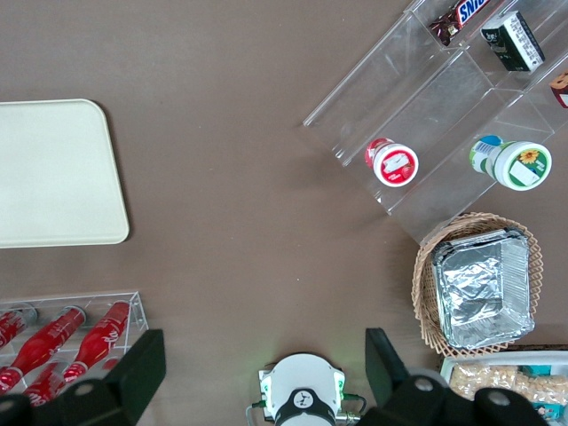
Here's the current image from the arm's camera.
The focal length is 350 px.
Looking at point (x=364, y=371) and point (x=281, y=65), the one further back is point (x=364, y=371).
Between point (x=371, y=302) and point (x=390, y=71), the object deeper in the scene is point (x=371, y=302).
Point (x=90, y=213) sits 63.9 centimeters from the camera.
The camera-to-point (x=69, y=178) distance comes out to 61.9 centimeters.
